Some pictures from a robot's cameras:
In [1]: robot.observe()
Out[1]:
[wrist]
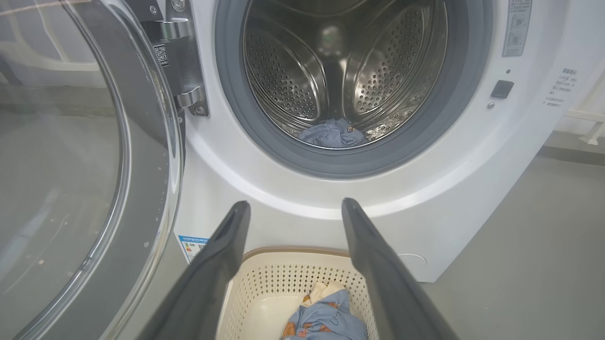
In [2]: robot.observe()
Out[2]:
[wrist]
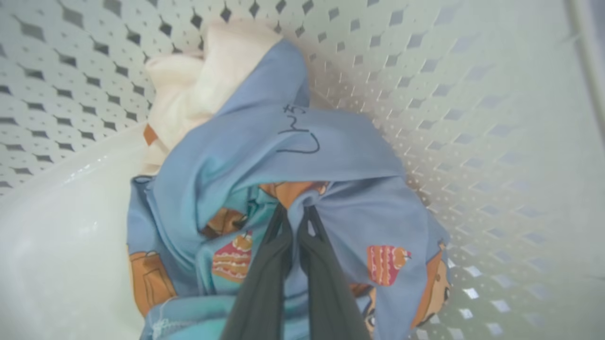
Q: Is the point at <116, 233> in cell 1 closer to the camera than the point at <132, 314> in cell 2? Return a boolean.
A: False
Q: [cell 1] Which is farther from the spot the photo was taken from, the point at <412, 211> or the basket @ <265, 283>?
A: The basket @ <265, 283>.
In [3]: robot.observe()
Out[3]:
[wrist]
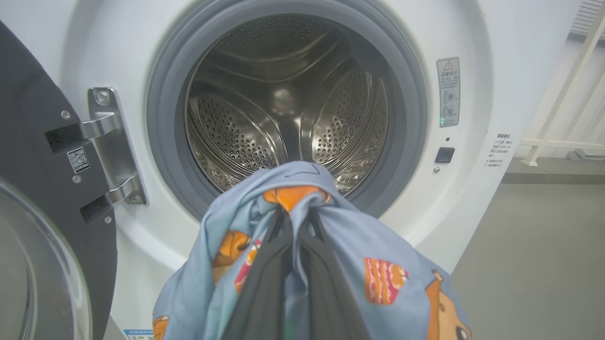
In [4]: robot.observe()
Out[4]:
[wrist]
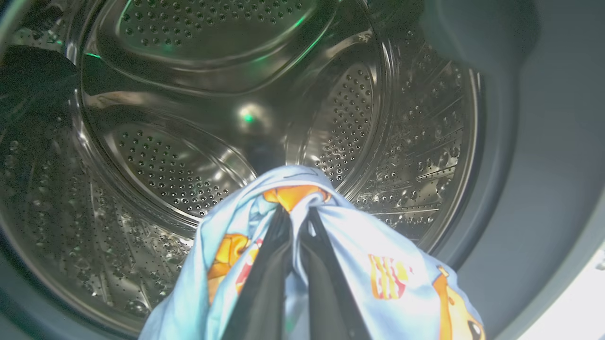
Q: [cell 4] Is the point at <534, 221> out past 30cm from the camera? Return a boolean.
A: False
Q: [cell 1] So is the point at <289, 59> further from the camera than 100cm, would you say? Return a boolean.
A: False
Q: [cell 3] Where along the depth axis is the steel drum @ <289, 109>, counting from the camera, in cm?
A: 58.1cm.
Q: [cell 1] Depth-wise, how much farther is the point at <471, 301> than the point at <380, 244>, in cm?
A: 44.6cm.
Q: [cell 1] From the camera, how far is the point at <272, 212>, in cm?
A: 40.6cm.
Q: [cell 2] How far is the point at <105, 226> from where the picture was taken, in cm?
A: 13.3cm.
